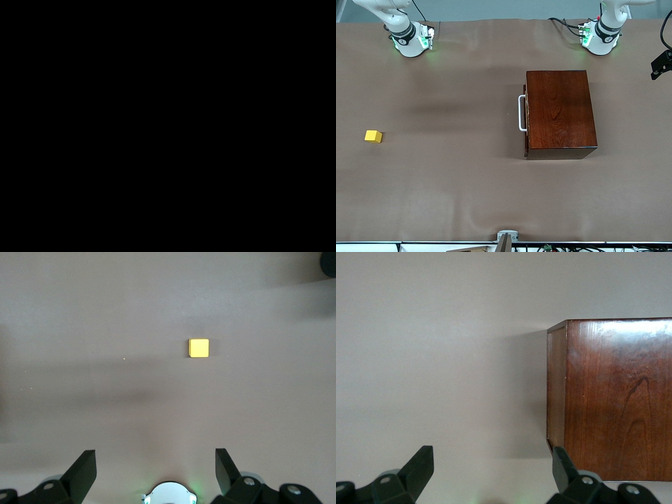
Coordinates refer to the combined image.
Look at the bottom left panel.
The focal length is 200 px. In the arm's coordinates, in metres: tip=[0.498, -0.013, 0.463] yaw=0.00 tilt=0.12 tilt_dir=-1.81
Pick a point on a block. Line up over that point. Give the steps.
Block: at (199, 347)
Spot straight below the gripper: (168, 362)
Offset right in the picture ≈ 0.086 m
Offset up in the picture ≈ 0.048 m
Picture right, in the arm's axes = (cos(yaw), sin(yaw)) = (cos(0.00), sin(0.00)) = (1.000, 0.000)
Picture up, in the arm's axes = (-sin(yaw), cos(yaw)) = (0.000, 1.000)
Move = offset right × picture right + offset up × picture up = 0.086 × (1.000, 0.000) + 0.048 × (0.000, 1.000) = (0.086, 0.048) m
Target = tip + move = (0.498, -0.013) + (0.086, 0.048) = (0.584, 0.035) m
Distance to move = √(0.086² + 0.048²) = 0.098 m
Lined up before the move (within 0.02 m)? 0.098 ≥ 0.02, so no
